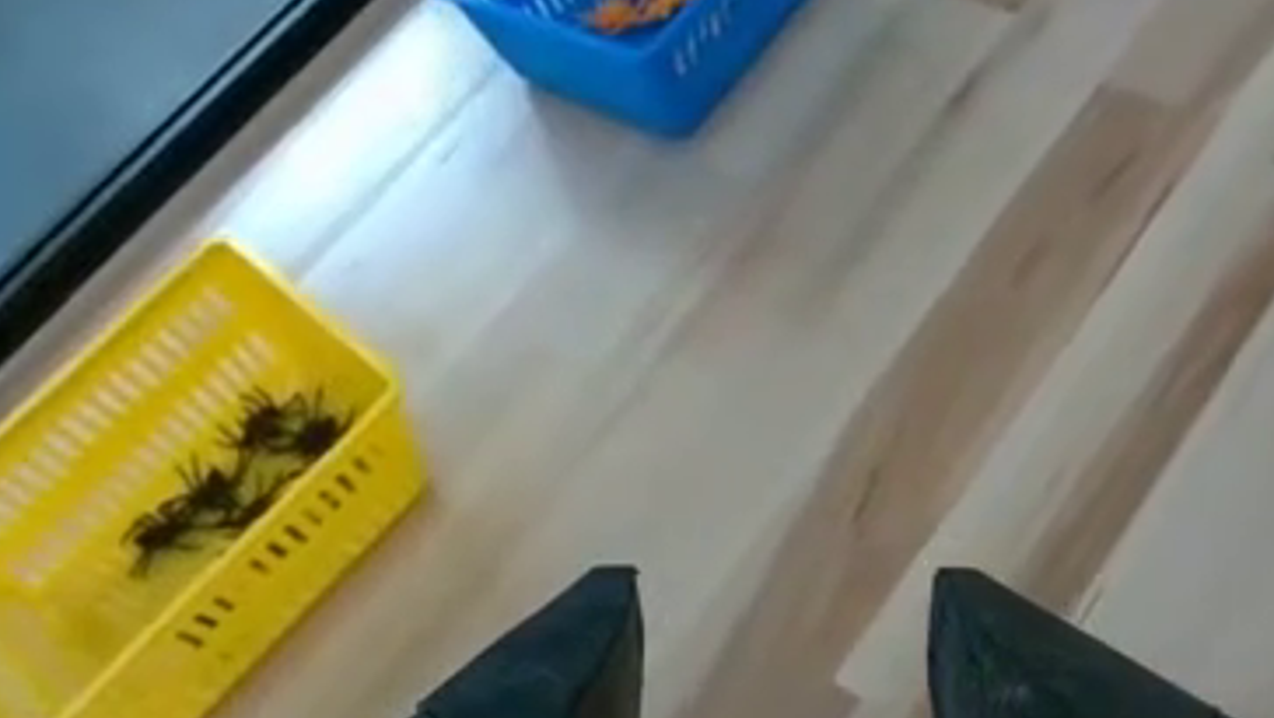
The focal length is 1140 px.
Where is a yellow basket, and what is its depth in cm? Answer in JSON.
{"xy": [29, 614], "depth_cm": 38.8}
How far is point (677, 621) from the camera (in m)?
0.34
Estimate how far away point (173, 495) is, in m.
0.40
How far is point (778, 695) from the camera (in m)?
0.32
